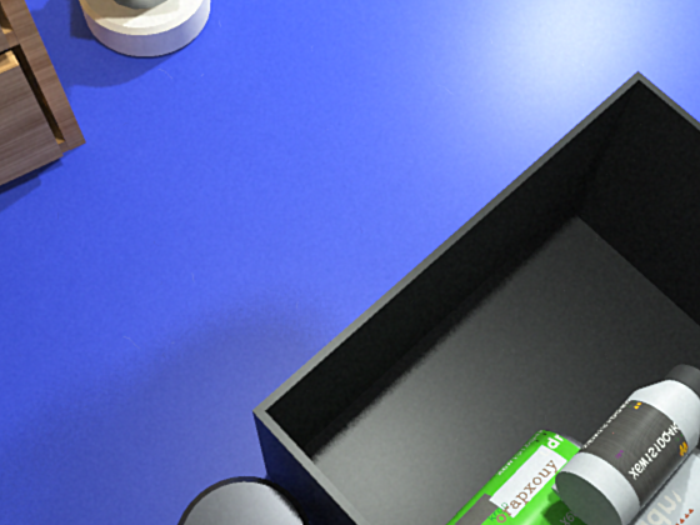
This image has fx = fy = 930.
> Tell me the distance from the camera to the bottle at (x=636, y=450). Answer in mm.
Approximately 474 mm.
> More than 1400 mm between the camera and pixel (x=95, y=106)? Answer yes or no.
No.
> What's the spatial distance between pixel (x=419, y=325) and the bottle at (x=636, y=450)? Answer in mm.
Approximately 174 mm.
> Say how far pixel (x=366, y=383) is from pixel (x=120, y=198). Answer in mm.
Approximately 231 mm.
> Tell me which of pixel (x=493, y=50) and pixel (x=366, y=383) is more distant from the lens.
Pixel (x=493, y=50).
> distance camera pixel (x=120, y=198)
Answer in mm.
Approximately 687 mm.
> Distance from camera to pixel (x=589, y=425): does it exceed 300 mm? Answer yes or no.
Yes.
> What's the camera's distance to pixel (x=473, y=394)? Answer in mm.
Approximately 636 mm.
